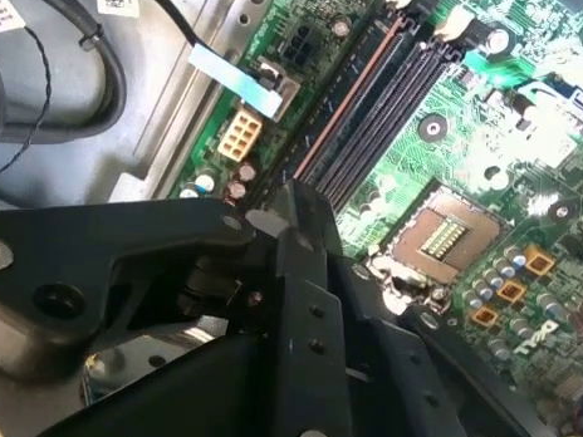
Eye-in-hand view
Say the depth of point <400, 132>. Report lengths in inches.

about 7.8 in

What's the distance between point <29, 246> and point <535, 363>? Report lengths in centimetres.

about 27.3 cm

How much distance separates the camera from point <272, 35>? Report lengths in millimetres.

about 184 mm

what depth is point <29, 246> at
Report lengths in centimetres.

about 7.4 cm

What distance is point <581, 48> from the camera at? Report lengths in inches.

about 7.4 in

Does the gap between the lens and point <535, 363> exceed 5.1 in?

yes

